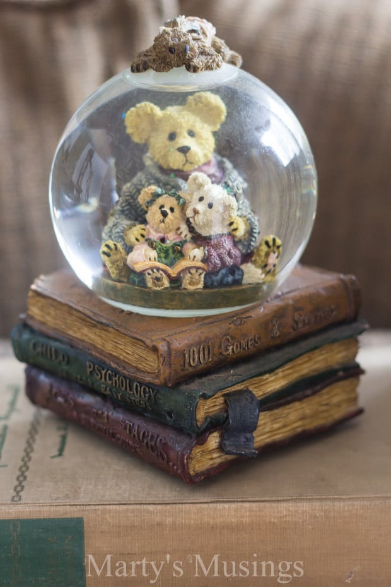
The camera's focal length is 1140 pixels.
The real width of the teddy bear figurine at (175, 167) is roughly 2.2 in.
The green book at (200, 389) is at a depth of 15.0 in.
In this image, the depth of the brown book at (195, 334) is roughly 15.3 in.
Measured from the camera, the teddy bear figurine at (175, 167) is 15.5 in away.
